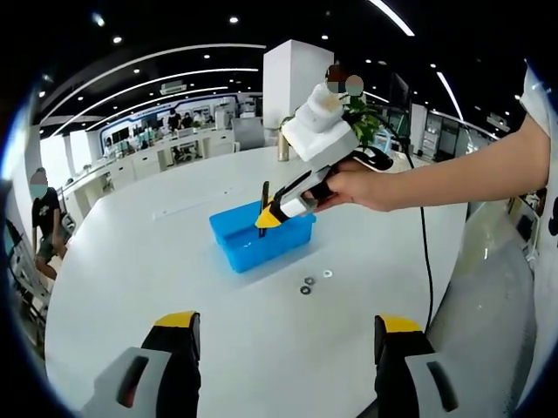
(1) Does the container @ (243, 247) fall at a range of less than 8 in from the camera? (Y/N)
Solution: N
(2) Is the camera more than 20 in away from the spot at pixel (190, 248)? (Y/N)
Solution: N
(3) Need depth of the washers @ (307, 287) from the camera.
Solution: About 10.6 in from the camera.
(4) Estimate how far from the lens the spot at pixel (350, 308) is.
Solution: 9.2 in from the camera.
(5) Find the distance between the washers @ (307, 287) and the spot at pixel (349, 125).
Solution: I get 9.0 in.
